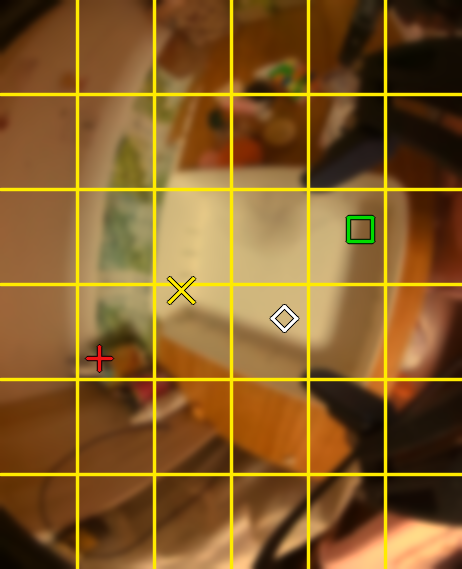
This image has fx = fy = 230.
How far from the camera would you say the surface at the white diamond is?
324 millimetres
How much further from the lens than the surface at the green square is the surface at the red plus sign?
147 millimetres
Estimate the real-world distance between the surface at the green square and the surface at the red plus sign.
521 millimetres
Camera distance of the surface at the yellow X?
398 millimetres
